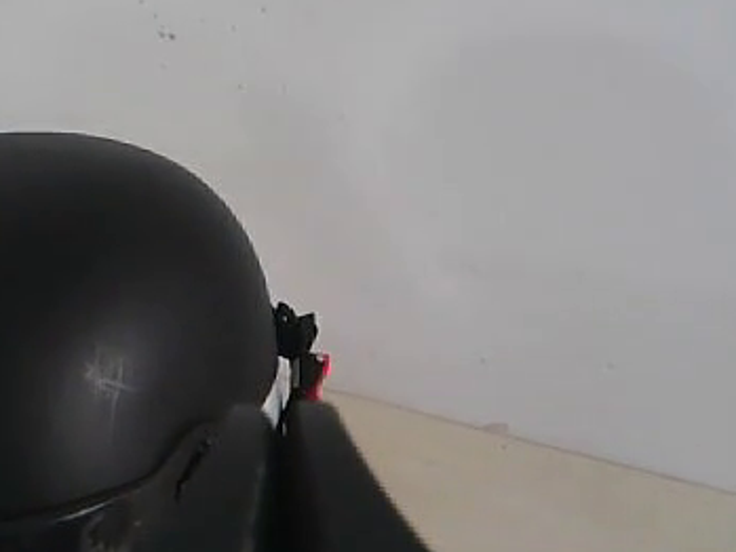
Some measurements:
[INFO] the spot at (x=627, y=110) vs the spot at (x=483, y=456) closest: spot at (x=627, y=110)
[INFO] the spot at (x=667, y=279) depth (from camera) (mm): 759
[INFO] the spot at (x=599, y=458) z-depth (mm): 866
